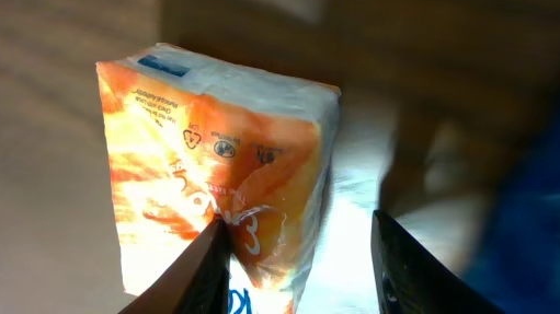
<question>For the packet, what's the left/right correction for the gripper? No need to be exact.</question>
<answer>left 16 millimeters</answer>
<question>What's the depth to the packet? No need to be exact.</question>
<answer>79 millimeters</answer>
